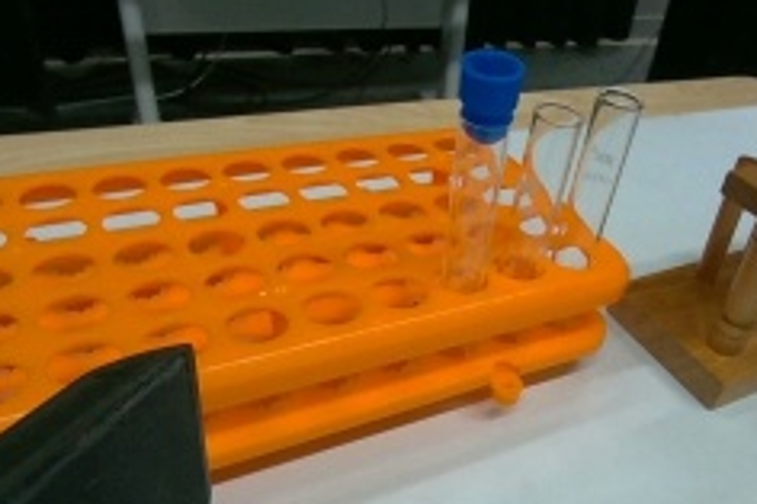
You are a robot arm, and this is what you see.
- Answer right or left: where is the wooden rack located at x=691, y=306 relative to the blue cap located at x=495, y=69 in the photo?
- right
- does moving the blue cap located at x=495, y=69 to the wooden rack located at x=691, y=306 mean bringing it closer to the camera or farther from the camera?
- farther
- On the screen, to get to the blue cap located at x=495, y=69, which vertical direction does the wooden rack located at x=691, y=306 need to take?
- up
